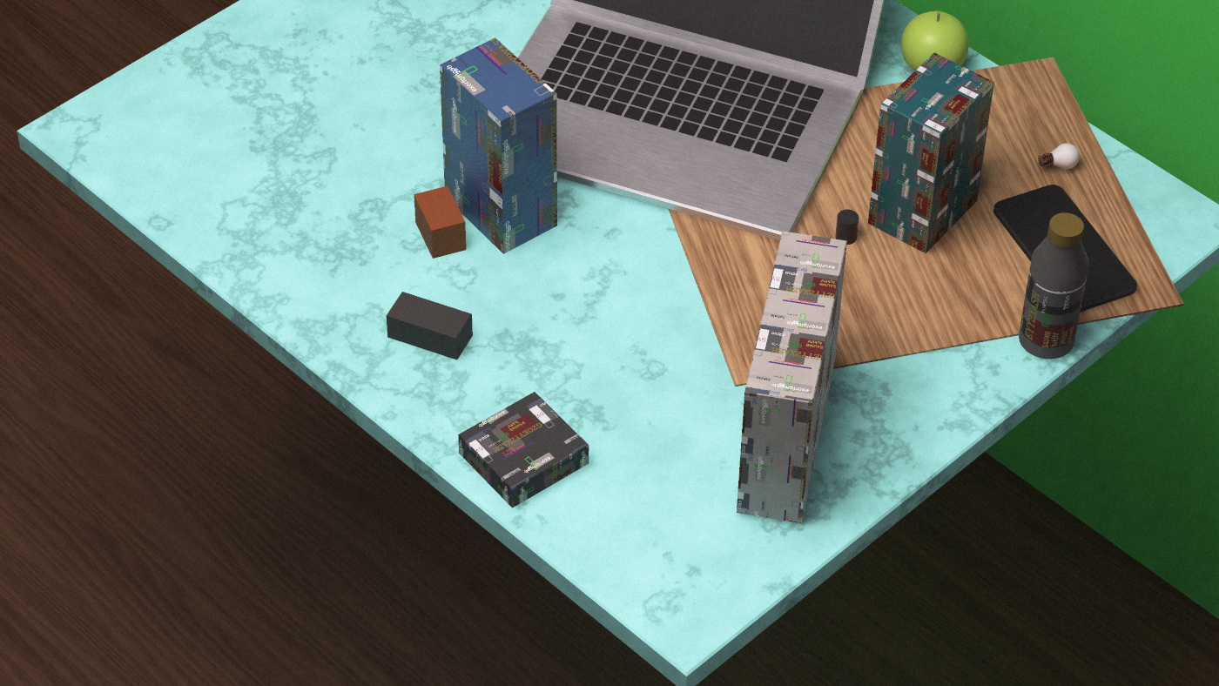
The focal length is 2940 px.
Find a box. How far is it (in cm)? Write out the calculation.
Location: (500, 144)
Edges: (496, 39), (505, 252)
Span in the image = √((505 − 496)² + (252 − 39)²) = 213 px
Actual span ≈ 20.0 cm
Distance = focal length × actual span ÷ span in the image = 2940 × 20.0 ÷ 213 = 276.1 cm
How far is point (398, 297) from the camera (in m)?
2.675
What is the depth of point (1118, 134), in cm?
323.6
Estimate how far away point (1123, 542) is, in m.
3.628
